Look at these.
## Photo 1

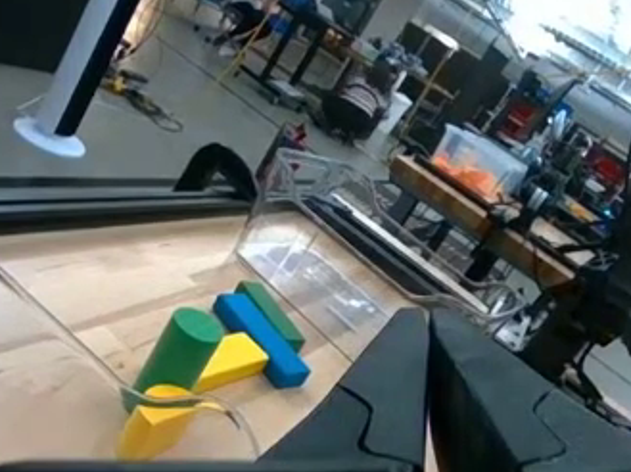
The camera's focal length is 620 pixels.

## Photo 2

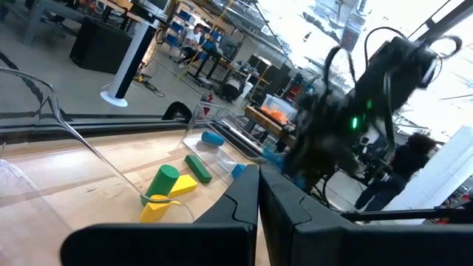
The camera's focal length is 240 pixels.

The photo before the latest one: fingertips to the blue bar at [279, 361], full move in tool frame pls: Head 7.9 cm left, 18.2 cm down and 28.7 cm forward.
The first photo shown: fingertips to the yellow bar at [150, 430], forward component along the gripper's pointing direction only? It's 15.6 cm.
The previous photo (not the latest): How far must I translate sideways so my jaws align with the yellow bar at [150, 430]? 12.1 cm left, more or less.
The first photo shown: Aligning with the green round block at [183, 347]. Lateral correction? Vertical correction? 11.0 cm left and 11.2 cm down, roughly.
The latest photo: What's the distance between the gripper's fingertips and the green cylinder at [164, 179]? I estimate 24.3 cm.
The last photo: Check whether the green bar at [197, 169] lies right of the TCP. no
